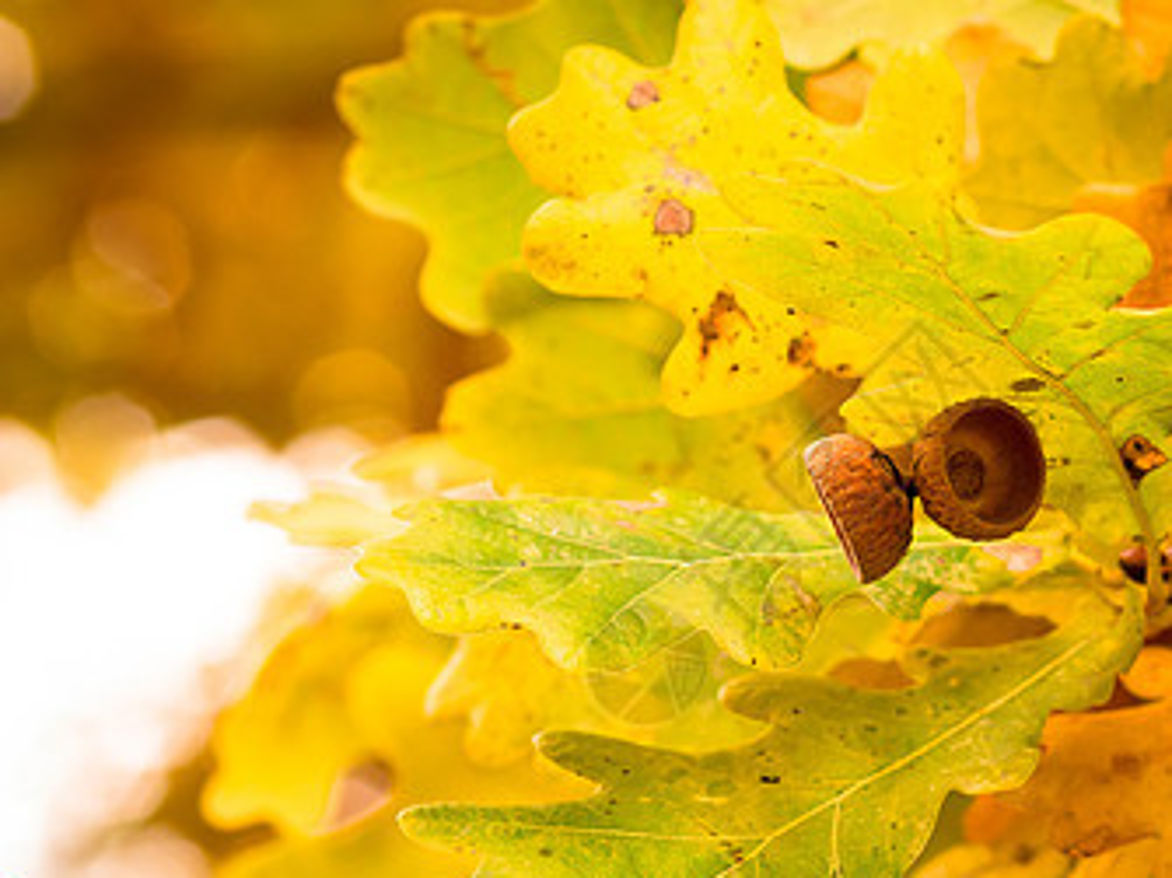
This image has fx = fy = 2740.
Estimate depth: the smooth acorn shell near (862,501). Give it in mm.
The smooth acorn shell near (862,501) sits about 315 mm away.
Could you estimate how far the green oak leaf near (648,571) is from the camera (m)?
Estimated at 0.342 m.
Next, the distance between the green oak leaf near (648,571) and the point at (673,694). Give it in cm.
The distance is about 5.0 cm.
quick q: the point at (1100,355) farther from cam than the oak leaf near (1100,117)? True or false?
false
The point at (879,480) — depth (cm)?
Estimated at 31.7 cm.
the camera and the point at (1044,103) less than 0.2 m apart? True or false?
false
